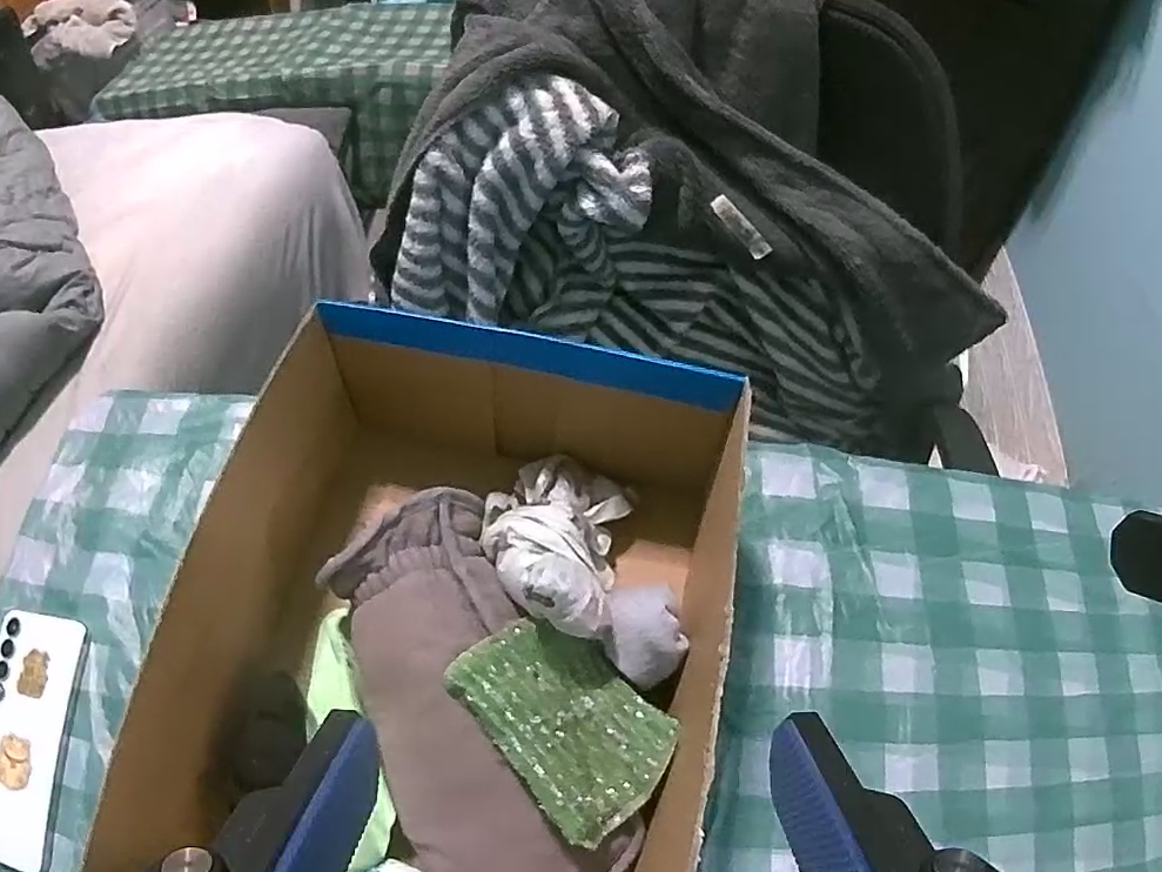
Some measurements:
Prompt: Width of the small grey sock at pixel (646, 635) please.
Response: Roughly 3.7 cm

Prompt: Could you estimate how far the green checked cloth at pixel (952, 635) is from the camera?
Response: Roughly 39.3 cm

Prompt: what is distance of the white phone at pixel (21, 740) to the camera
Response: Roughly 32.7 cm

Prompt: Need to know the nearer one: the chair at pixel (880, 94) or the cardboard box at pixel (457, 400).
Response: The cardboard box

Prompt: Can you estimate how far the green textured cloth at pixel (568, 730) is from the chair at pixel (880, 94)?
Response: Roughly 52.4 cm

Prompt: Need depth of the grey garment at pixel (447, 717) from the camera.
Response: Roughly 31.2 cm

